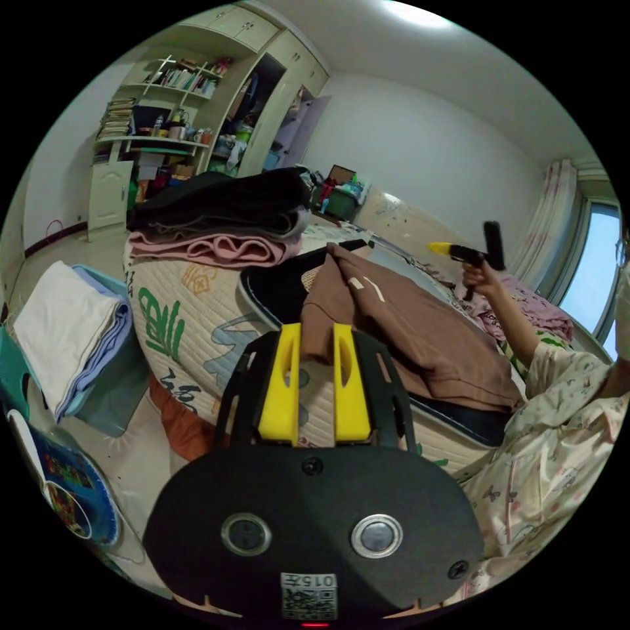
- Looking at this photo, what's the depth of the spot at (194, 364), in m? Leave out the unit.
= 0.280
- What is the depth value of the spot at (256, 212), in m? Leave out the unit.
= 0.240
- is the spot at (450, 313) further away than 0.3m from cam
= yes
- So how far away from us is the spot at (368, 230) in this picture, in m? Leave out the unit.
= 2.684
